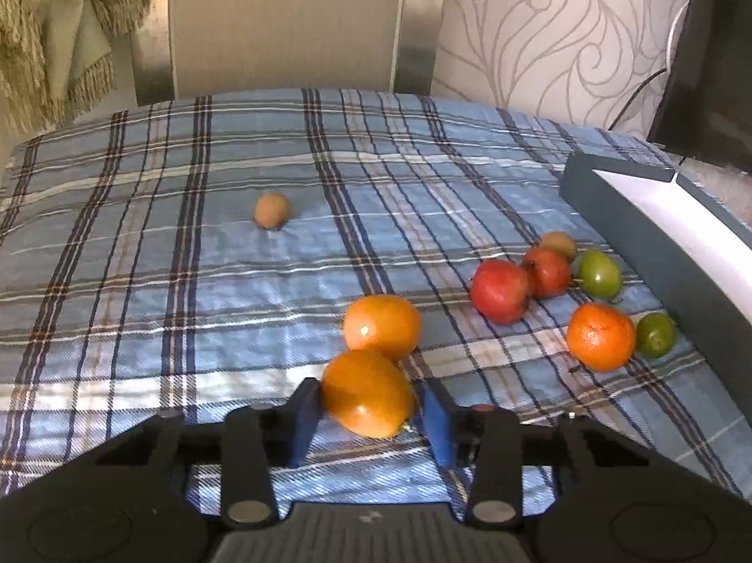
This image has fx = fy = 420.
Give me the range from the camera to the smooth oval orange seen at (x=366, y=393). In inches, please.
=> ~5.8 inches
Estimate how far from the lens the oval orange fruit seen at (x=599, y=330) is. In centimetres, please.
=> ~18.1 centimetres
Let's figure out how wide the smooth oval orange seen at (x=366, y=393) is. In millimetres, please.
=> ~36 millimetres
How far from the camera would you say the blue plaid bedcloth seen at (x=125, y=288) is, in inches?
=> ~8.1 inches
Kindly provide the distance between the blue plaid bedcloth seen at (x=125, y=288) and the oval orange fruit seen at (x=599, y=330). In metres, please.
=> ~0.253 metres
